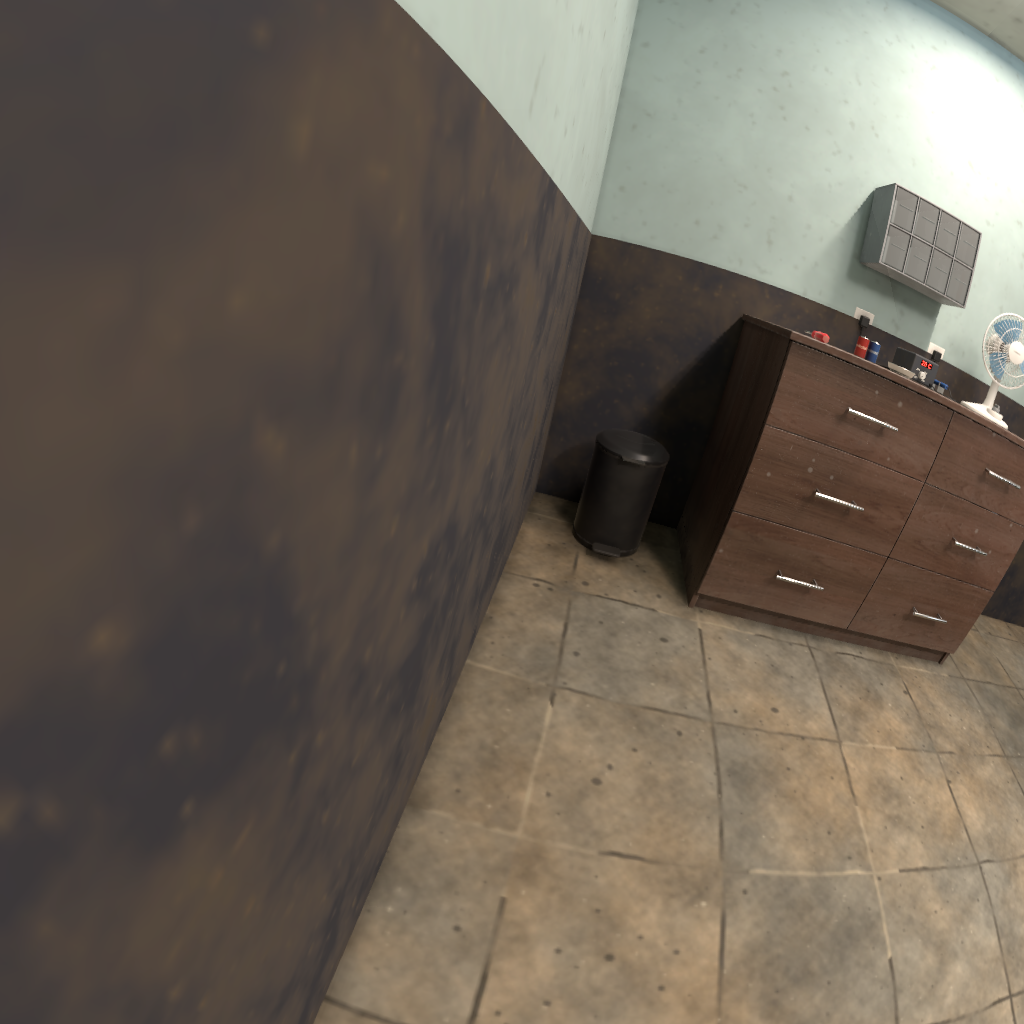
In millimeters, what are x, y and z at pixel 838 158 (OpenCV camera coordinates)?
(1126, -1219, 1216)

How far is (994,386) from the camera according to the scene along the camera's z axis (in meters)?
1.196

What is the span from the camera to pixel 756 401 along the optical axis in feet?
4.274

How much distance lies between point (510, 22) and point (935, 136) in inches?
77.63

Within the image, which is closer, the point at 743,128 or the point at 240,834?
the point at 240,834

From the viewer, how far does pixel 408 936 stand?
23.23 inches

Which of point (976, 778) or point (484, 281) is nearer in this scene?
point (484, 281)

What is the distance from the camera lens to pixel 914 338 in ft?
4.651

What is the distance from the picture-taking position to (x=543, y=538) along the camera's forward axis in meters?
1.720

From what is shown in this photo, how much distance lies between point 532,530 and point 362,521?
1.428 m

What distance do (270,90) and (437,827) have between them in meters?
0.965

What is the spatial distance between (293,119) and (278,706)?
0.963 ft

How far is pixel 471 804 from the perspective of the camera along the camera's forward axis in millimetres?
836

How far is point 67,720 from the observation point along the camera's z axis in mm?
109

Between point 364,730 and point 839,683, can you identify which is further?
point 839,683

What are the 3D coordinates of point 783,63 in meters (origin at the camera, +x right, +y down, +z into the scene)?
(0.932, -1.540, 1.100)

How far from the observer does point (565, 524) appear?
1833 millimetres

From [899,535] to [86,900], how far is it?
1.744 metres

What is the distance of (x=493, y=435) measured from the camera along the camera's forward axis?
0.755 meters

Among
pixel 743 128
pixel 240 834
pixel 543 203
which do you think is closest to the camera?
pixel 240 834

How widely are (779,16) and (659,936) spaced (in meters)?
2.567

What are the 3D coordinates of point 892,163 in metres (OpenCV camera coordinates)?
(1.347, -1.234, 1.157)

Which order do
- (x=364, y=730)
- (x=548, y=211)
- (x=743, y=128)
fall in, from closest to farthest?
(x=364, y=730), (x=548, y=211), (x=743, y=128)
